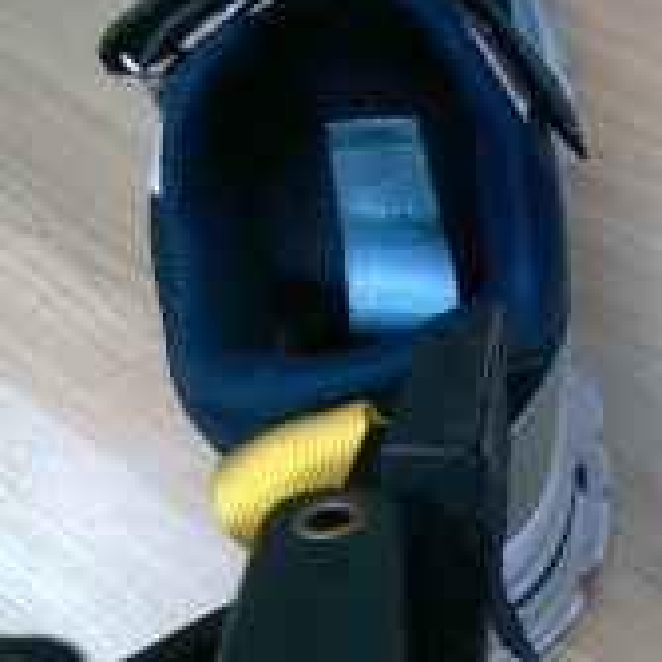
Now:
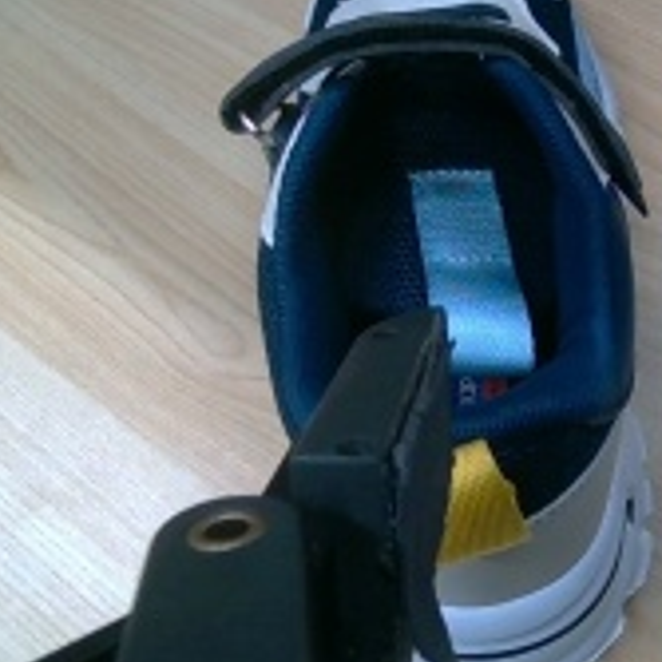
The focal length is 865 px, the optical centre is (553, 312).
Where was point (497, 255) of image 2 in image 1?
[421, 206]
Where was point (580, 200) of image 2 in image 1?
[498, 133]
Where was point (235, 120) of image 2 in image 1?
[116, 61]
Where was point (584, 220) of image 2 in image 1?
[504, 155]
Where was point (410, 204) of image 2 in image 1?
[327, 155]
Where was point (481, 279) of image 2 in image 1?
[403, 231]
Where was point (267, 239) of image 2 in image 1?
[155, 188]
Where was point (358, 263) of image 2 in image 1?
[271, 220]
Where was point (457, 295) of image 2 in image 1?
[377, 249]
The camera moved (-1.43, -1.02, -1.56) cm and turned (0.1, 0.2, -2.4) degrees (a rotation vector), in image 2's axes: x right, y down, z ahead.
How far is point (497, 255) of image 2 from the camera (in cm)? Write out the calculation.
Same point in image 1: (421, 206)
Lens distortion: small
Without the rotation = (421, 206) rotated by (-0.1, -0.2, 2.4) degrees = (422, 202)
Parallax in x = 422 - 497 = -75 px
Pixels from centre = 422 - 553 = -131 px
Depth = (focal length * move right - pixels from centre * move ahead) / parallax = (865 * (-1.43) - (-131) * (-1.56)) / (-75) = (-1236.95 - 204.36) / (-75) = -1441.31 / (-75) = 19.2 cm
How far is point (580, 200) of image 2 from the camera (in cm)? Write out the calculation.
Same point in image 1: (498, 133)
Lens distortion: small
Without the rotation = (498, 133) rotated by (-0.1, -0.2, 2.4) degrees = (503, 132)
Parallax in x = 503 - 580 = -77 px
Pixels from centre = 503 - 553 = -50 px
Depth = (focal length * move right - pixels from centre * move ahead) / parallax = (865 * (-1.43) - (-50) * (-1.56)) / (-77) = (-1236.95 - 78) / (-77) = -1314.95 / (-77) = 17.1 cm
